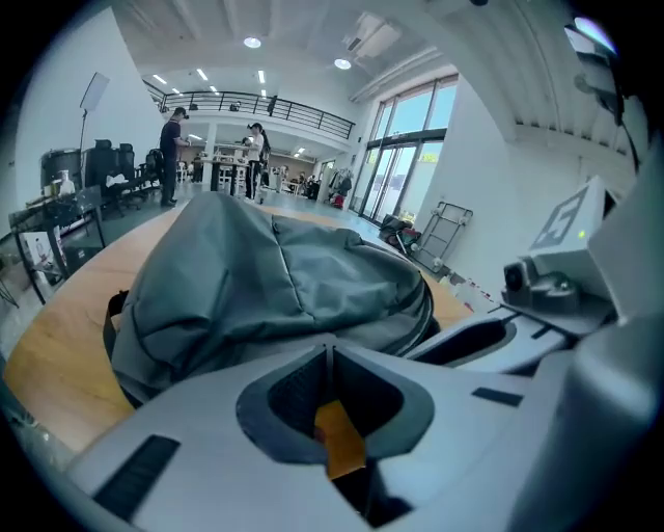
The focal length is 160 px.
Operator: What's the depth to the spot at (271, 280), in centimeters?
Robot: around 18.6 centimeters
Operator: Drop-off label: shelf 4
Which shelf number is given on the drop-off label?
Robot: The drop-off label gives shelf 4.
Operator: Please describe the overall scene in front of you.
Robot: I'm looking through a wide fisheye view at a dark grey-green fabric item, perhaps a bag, lying on a round wooden table. Behind it is a bright, high-ceilinged hall with white walls, tall windows and a railed upper level. Two people are standing in the background near some tables and equipment.
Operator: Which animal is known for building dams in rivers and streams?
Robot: The beaver
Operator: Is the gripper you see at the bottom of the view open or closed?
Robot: I can't tell for certain, because the fingertips aren't clearly visible in this view.
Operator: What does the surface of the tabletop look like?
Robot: Light brown wood
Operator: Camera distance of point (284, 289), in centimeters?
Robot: around 18.1 centimeters
